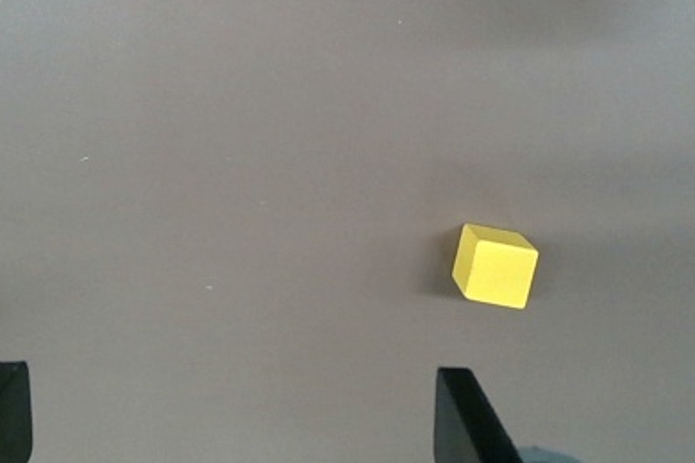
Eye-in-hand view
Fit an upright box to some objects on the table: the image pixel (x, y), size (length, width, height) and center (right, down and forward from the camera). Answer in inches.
yellow cube: [497, 267]; [2.2, 2.0, 1.9]; [4.5, 0.9, 22.9] in

